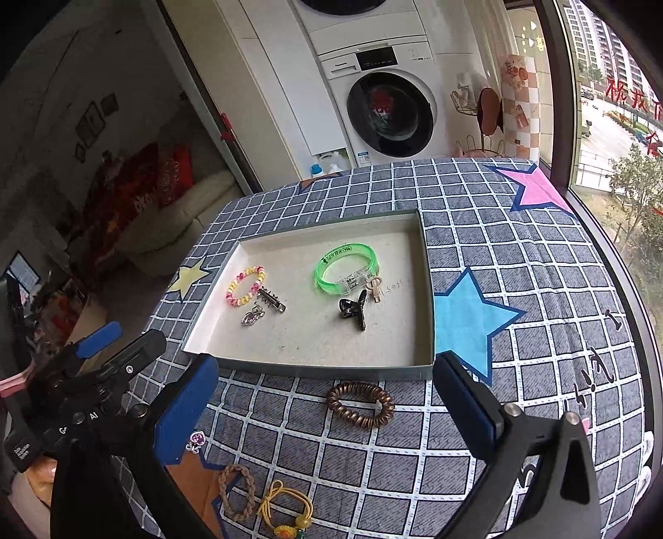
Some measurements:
How far does the spot at pixel (187, 140) lie from the point of view of this shot?

Roughly 1407 millimeters.

How far does the silver heart charm near (252, 318) lie from the point of view of this shot?

Roughly 316 millimeters.

Quick one: the small beige clip near (375, 285) or the spot at pixel (478, 455), which is farther out from the camera?

The small beige clip near (375, 285).

When you look at this picture and think about how far things are from the camera, which would you say is nearer, the silver spiked clip near (272, 300) or the shallow grey tray near (331, 368)?

The shallow grey tray.

I'm trying to figure out if the spot at pixel (198, 210) or the spot at pixel (137, 142) is closer to the camera. Which?

The spot at pixel (198, 210).

What is the Euclidean distance between the silver spiked clip near (272, 300) and the silver heart charm near (252, 318)?

Roughly 34 millimeters.

